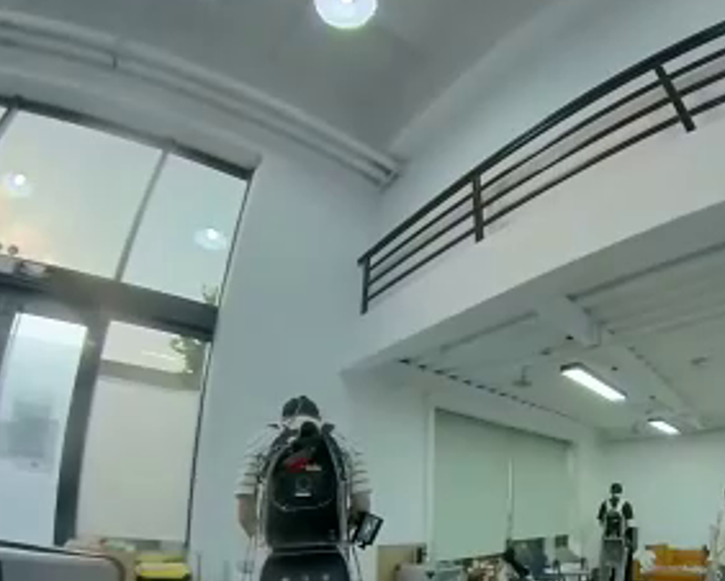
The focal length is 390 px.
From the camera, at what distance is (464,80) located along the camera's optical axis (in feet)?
12.058

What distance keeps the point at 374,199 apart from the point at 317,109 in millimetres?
1180

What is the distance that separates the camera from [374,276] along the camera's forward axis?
13.132 feet

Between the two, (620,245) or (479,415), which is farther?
(479,415)

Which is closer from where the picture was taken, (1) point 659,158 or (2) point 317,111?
(1) point 659,158

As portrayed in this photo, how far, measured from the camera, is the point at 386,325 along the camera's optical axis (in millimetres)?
3168

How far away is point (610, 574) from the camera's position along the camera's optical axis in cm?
380.7

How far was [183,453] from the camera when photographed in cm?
283.6

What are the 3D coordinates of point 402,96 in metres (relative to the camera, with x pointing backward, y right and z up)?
(-4.246, 0.386, 2.102)

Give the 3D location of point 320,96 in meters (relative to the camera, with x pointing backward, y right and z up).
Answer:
(-4.369, -0.476, 2.141)

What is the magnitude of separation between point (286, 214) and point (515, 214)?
223.6 cm

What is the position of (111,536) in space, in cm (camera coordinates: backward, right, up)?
(-227.0, -196.7, -166.9)

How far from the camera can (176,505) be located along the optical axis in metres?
2.613

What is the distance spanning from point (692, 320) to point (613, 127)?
1.596 m

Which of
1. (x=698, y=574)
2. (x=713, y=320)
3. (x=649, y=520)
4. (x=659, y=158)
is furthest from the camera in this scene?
(x=649, y=520)

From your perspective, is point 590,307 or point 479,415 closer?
point 590,307

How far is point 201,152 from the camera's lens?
13.432ft

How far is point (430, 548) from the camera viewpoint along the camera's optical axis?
3.314 m

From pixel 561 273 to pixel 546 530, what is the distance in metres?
4.456

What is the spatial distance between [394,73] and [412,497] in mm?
4327

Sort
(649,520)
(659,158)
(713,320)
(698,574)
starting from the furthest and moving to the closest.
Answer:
(649,520) > (698,574) > (713,320) > (659,158)

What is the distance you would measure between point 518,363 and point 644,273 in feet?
5.619

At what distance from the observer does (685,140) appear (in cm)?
156.1
